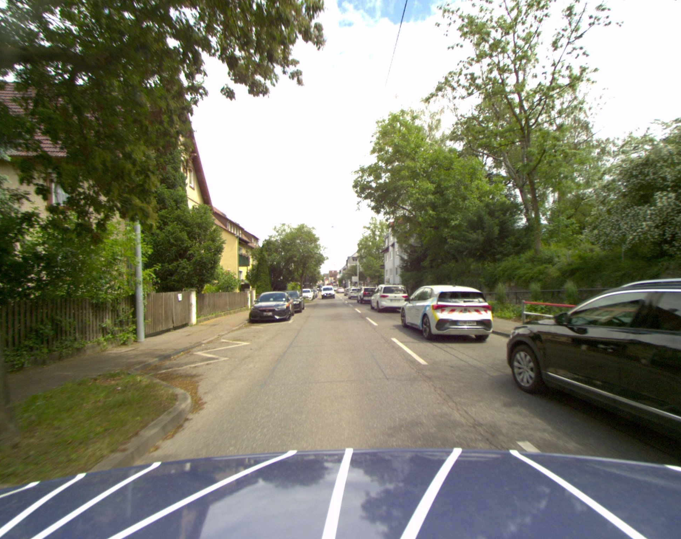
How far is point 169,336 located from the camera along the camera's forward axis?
36.6ft

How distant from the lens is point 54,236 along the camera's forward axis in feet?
19.0

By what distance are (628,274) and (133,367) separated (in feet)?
49.1

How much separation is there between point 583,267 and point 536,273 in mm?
2976

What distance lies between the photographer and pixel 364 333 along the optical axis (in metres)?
10.7

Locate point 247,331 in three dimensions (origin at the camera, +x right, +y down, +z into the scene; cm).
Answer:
(-377, 253, 1313)

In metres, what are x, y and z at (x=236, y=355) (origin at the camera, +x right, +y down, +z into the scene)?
(-2.67, 2.22, 8.26)

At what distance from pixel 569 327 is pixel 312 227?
3055 centimetres

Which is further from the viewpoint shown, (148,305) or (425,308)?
(148,305)

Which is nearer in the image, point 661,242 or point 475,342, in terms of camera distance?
point 475,342

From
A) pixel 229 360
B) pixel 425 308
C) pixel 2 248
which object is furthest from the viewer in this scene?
pixel 425 308

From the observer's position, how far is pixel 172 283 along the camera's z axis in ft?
44.5

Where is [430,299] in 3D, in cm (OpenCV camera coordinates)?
(261, 87, 907)

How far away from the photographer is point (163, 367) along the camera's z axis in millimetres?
7233

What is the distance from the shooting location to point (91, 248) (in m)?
5.89

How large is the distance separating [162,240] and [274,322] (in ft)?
19.7

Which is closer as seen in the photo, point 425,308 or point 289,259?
point 425,308

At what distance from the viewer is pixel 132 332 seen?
9.33 meters

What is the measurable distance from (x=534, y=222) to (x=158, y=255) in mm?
17955

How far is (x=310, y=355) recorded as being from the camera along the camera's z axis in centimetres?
768

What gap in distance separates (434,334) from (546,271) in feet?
33.1

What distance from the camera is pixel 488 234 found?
18.8 metres

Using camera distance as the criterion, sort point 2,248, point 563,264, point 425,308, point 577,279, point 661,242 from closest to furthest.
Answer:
point 2,248 → point 425,308 → point 661,242 → point 577,279 → point 563,264
